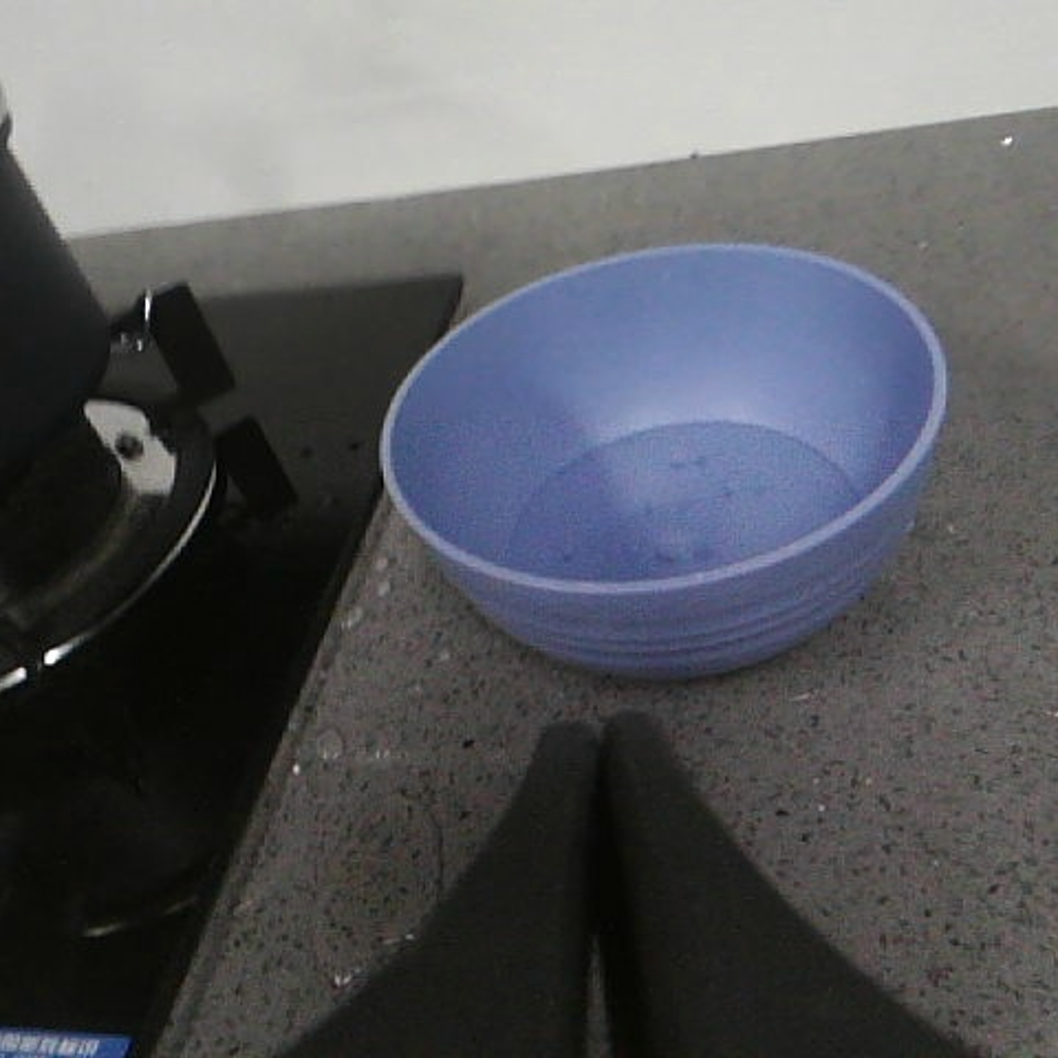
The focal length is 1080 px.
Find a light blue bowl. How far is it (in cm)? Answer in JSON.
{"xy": [660, 457], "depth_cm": 35.0}
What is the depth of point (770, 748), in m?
0.28
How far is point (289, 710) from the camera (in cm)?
31.9
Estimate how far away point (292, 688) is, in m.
0.32
